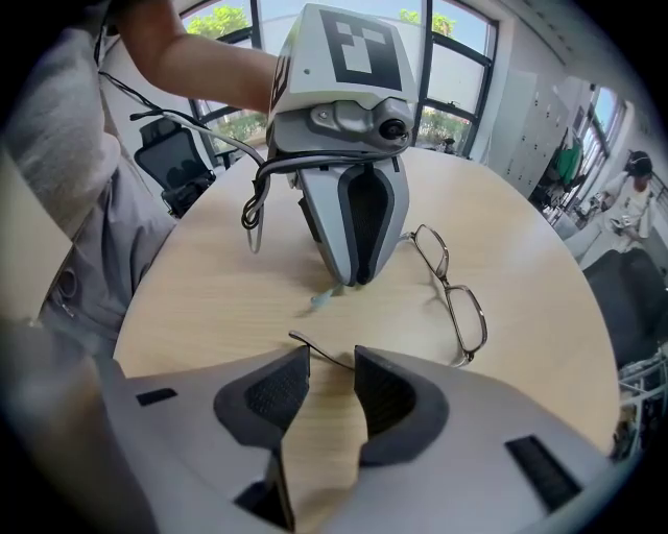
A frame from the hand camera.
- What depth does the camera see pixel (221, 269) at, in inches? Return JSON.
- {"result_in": 6.5}
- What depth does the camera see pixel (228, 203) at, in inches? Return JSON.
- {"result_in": 10.0}
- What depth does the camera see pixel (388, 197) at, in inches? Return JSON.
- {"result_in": 4.6}
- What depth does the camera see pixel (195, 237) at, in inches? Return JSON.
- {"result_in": 8.1}
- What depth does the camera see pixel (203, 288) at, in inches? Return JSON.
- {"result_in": 5.9}
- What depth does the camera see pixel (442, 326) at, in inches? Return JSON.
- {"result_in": 4.7}
